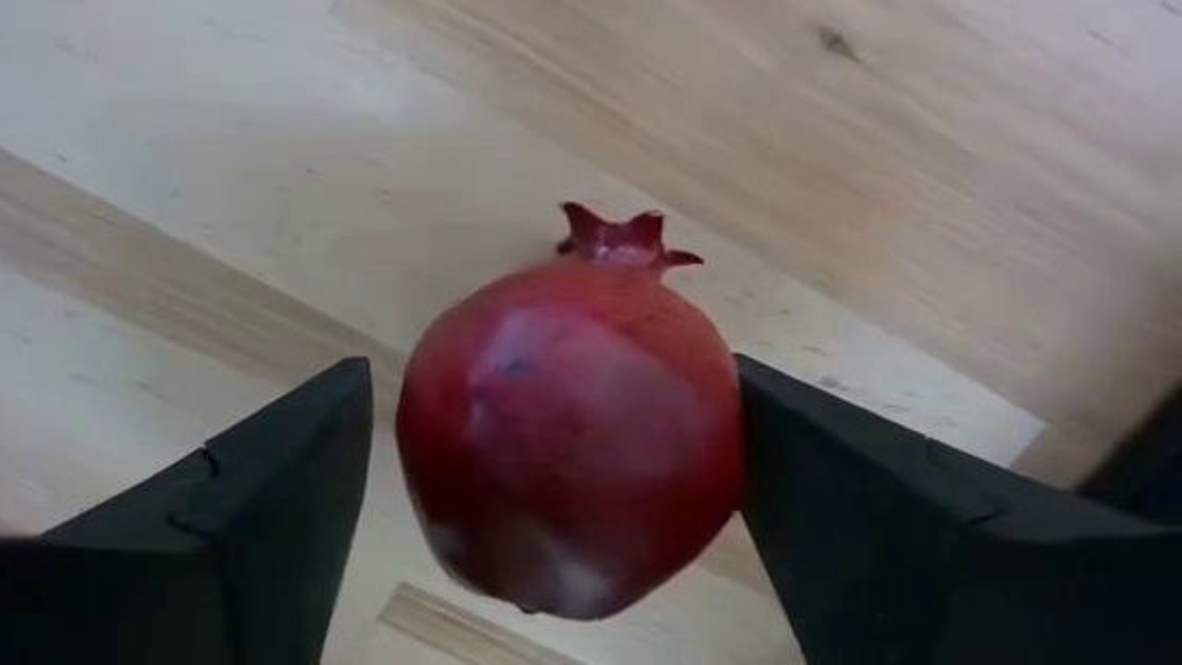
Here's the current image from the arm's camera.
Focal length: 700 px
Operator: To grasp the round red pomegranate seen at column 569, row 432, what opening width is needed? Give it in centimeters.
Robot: 4.5 centimeters
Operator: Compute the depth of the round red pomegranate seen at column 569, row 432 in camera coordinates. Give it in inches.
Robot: 3.0 inches
